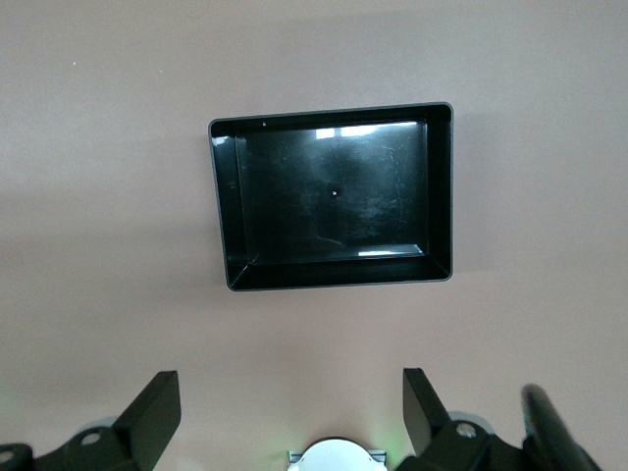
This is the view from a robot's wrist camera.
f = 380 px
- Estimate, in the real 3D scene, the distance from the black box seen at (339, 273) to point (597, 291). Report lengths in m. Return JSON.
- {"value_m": 0.428}
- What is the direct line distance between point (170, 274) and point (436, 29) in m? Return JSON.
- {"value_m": 0.570}
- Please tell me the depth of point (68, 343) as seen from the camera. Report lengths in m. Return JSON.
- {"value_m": 0.692}
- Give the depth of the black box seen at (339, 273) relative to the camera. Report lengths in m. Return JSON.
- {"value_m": 0.587}
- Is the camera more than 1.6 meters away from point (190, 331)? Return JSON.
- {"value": false}
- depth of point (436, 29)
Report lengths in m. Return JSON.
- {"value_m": 0.546}
